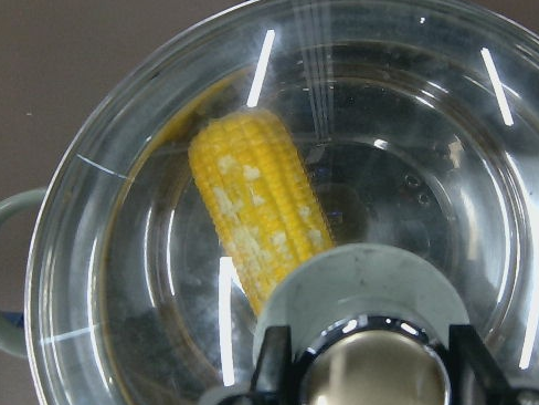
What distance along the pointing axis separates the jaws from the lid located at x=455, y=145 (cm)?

11.6 centimeters

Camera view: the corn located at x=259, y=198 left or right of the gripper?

left

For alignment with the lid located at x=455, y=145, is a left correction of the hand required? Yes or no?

no

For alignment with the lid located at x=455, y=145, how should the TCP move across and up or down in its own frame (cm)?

right by 5.3 centimeters, then up by 5.7 centimeters

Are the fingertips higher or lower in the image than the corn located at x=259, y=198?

lower

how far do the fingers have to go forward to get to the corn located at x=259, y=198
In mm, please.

71 millimeters

